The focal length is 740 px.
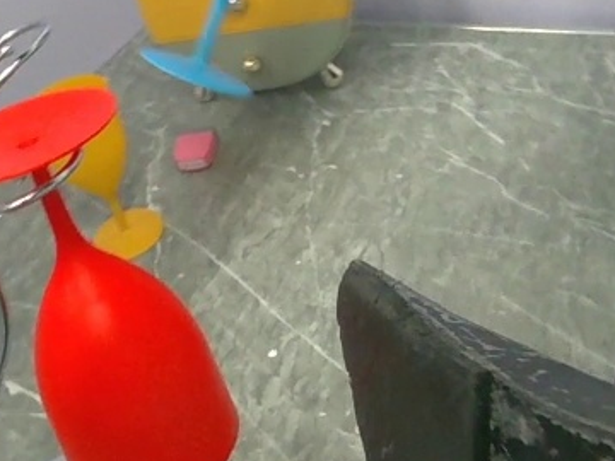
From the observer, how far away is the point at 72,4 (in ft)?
3.091

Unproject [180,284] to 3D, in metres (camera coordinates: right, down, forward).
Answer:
(-0.117, 0.049, 0.668)

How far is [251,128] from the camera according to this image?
82.3 centimetres

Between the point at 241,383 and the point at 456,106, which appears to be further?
the point at 456,106

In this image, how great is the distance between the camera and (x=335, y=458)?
0.524m

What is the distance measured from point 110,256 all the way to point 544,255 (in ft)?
1.358

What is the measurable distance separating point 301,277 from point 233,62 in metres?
0.293

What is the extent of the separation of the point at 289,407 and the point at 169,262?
7.93 inches

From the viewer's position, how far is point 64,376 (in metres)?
0.292

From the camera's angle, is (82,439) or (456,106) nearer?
(82,439)

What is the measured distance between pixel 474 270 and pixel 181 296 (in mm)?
243

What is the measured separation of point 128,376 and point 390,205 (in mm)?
435

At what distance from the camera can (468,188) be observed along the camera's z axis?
2.265 feet

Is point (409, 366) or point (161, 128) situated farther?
point (161, 128)

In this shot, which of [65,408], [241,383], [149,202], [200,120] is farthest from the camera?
[200,120]

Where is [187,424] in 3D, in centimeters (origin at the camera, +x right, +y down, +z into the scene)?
(-5.1, 8.1, 30.9)

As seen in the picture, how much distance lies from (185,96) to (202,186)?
0.608 ft

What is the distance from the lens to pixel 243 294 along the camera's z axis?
2.120 ft

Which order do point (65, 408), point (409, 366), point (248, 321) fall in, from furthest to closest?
point (248, 321) → point (65, 408) → point (409, 366)

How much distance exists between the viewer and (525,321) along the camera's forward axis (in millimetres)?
580

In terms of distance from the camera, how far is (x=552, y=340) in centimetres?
56.6

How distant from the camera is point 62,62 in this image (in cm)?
94.7

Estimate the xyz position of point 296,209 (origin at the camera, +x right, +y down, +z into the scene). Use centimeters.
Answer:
(-1.3, -2.1, 71.2)
